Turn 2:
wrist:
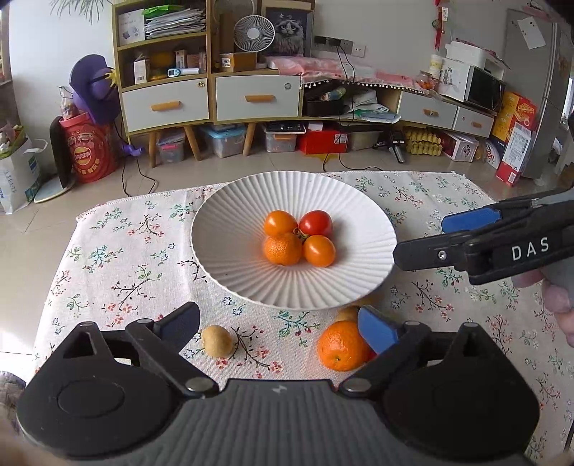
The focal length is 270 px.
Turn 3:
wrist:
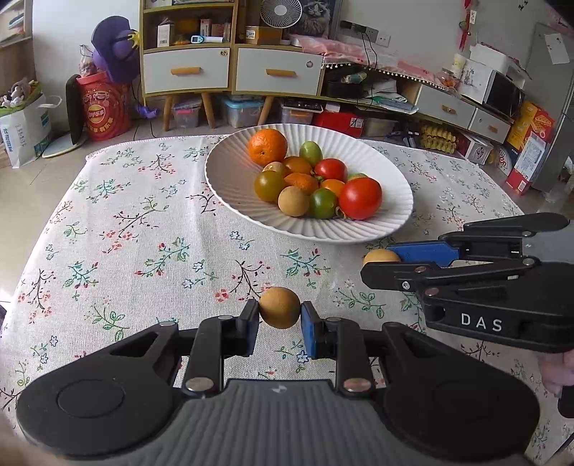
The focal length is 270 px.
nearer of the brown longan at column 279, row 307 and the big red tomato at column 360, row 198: The brown longan
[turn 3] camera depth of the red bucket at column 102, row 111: 90.6 cm
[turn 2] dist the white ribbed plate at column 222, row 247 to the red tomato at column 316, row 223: 9.9 cm
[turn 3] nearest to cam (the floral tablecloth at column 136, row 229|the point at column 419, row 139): The floral tablecloth at column 136, row 229
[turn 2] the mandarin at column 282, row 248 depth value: 25.2 cm
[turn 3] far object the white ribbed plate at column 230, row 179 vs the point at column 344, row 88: The point at column 344, row 88
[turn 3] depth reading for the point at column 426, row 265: 12.8 cm
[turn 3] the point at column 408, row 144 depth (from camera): 122.4 cm
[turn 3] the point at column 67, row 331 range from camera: 15.0 cm
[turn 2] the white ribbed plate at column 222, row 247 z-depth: 26.1 cm
